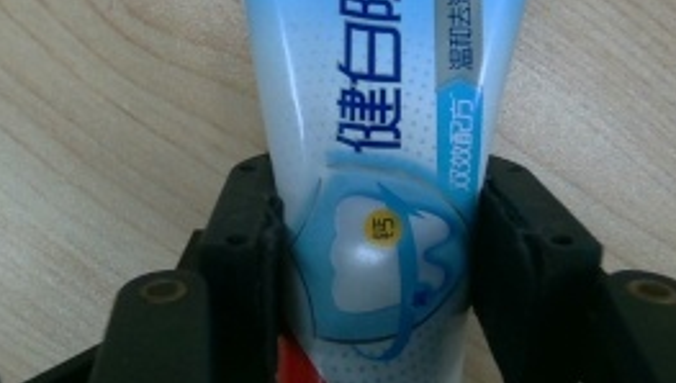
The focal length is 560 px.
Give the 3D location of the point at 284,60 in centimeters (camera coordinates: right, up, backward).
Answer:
(-0.7, 1.8, -7.6)

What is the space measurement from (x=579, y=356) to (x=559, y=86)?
57mm

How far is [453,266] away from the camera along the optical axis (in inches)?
3.07

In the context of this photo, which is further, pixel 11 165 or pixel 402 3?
pixel 11 165

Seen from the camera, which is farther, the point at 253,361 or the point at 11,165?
the point at 11,165

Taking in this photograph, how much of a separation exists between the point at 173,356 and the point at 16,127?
0.08m

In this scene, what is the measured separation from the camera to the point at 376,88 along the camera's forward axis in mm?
75

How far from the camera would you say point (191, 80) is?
0.11 meters

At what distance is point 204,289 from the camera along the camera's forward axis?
0.224ft

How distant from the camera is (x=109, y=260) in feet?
0.38

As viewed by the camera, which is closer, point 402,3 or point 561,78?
point 402,3

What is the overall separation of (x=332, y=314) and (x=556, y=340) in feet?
0.10

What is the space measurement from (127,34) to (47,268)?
51 mm

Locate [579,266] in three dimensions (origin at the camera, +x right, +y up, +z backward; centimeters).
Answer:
(2.9, -0.9, -6.9)

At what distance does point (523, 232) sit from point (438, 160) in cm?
1.5

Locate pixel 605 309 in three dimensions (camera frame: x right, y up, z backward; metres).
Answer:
(0.032, -0.014, -0.068)

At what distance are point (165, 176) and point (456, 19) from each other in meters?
0.07

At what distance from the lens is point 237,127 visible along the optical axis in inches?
4.37

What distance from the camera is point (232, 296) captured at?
0.232 ft

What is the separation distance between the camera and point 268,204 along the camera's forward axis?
78mm

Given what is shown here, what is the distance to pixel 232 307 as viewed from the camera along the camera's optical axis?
71 millimetres
